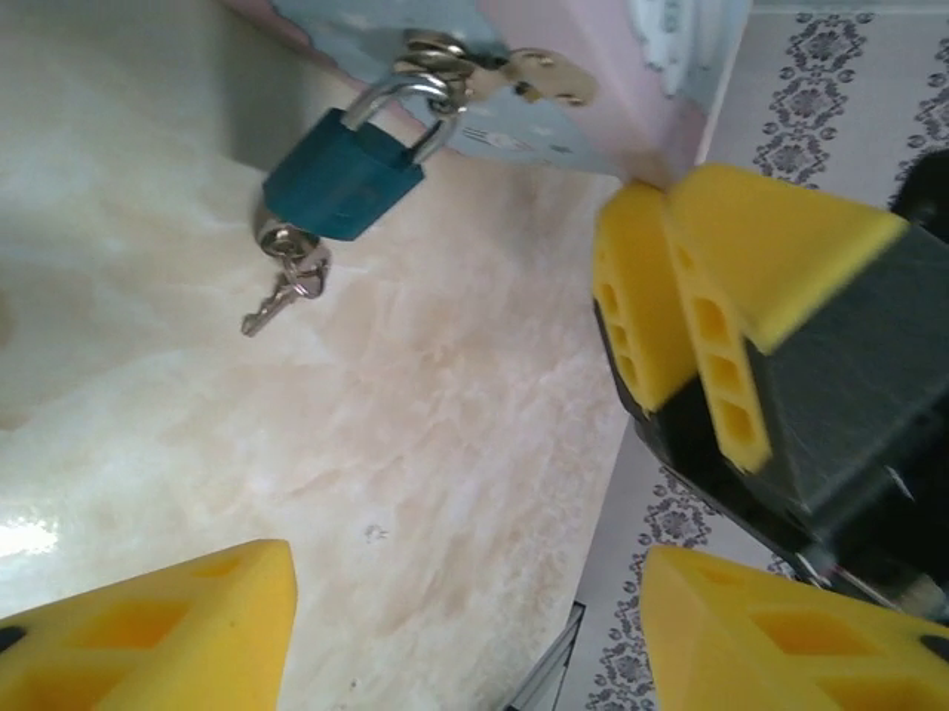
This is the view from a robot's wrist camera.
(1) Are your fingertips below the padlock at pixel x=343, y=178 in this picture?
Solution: Yes.
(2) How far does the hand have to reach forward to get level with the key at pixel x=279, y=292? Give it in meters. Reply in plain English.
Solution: The gripper's remaining advance to be level with the key at pixel x=279, y=292 is 0.067 m.
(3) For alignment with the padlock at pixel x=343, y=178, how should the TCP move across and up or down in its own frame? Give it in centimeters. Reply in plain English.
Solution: The sideways and vertical offset from the gripper's axis to the padlock at pixel x=343, y=178 is 2.5 cm left and 5.4 cm up.
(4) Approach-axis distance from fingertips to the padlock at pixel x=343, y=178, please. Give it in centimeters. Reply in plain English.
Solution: Only counting the approach direction, the padlock at pixel x=343, y=178 is forward of the fingertip plane by 4.9 cm.
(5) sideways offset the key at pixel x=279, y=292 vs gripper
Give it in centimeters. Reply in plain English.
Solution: The arm's lateral step to align the jaws with the key at pixel x=279, y=292 is 4.7 cm left.
